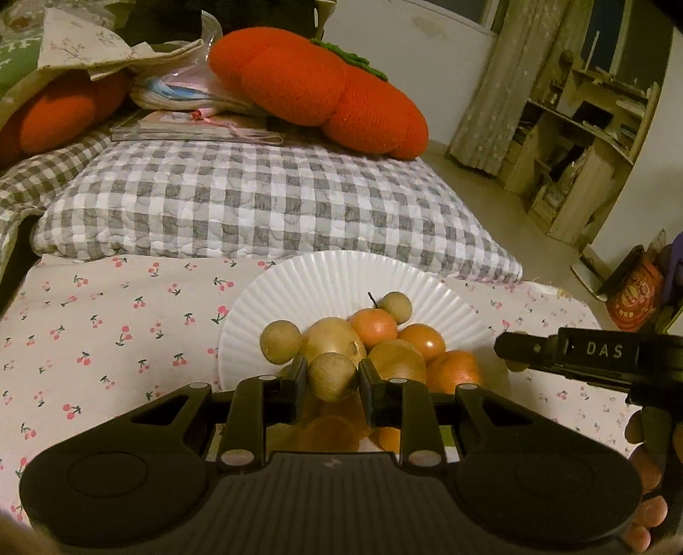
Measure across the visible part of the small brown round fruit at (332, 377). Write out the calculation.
Real span ≈ 2.3 cm
Edges: (332, 352), (332, 403)
Span in the image = 403 - 352 = 51 px
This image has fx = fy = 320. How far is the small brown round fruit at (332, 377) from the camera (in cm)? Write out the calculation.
Depth = focal length × real span / span in the image = 320 × 2.3 / 51 = 14.4 cm
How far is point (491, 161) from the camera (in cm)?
188.8
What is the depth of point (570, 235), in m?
1.524
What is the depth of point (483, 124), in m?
1.715
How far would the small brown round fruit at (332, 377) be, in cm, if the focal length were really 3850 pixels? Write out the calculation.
Depth = focal length × real span / span in the image = 3850 × 2.3 / 51 = 173.6 cm
